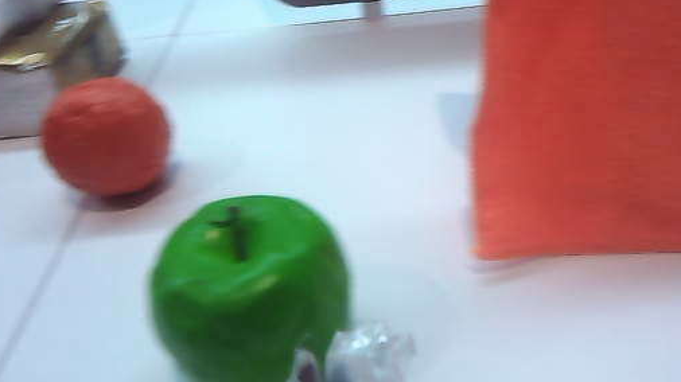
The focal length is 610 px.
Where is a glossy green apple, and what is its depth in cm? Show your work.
Location: (249, 293)
Edge pixels: (173, 363), (328, 225)
Apparent span = sqrt((328 - 173)^2 + (363 - 225)^2) = 208 px
Real span ≈ 7.6 cm
Distance = focal length * real span / apparent span = 610 * 7.6 / 208 = 22.3 cm
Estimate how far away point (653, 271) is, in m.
0.30
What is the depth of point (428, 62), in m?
0.52
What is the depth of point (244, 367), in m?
0.22
